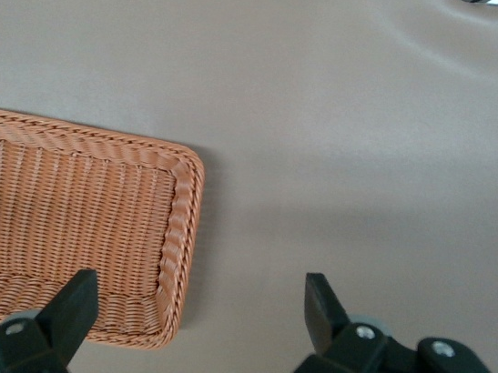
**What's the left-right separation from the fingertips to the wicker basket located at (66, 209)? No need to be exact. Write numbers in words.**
Left twenty centimetres

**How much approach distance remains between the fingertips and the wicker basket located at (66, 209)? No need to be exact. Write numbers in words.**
Twenty-nine centimetres

